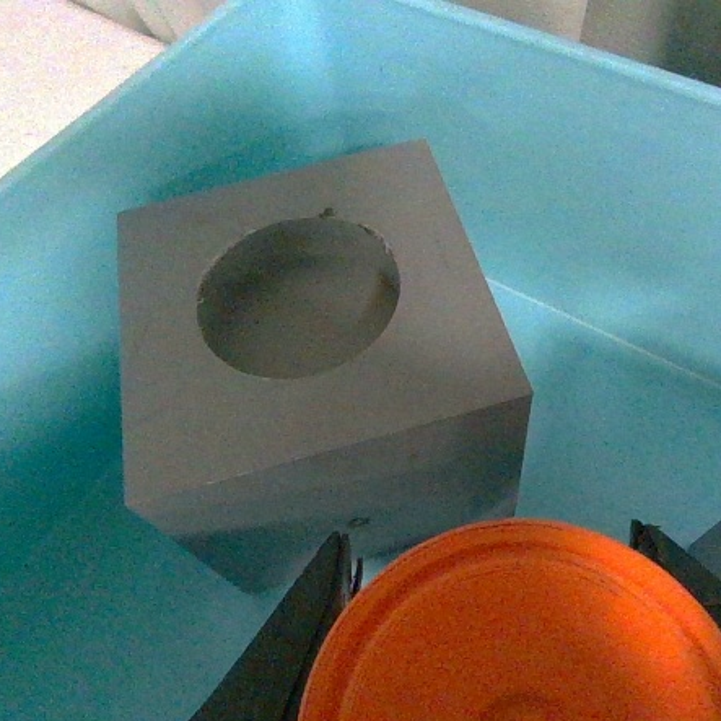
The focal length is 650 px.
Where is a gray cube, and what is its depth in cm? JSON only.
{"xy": [324, 378], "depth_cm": 15.0}
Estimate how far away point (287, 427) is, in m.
0.14
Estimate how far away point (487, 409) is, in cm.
14.4
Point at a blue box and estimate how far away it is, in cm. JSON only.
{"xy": [705, 256], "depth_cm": 19.8}
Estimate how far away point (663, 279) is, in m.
0.21
